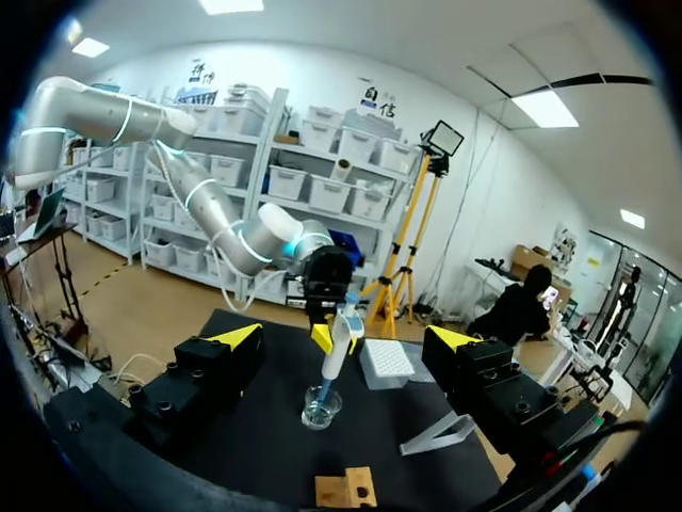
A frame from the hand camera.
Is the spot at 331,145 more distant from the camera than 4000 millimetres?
No.
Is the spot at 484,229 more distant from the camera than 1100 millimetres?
Yes.
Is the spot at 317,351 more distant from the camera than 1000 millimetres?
No.
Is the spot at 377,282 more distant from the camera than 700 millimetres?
Yes.
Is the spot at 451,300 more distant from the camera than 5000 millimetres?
No.
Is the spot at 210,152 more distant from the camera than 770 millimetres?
Yes.
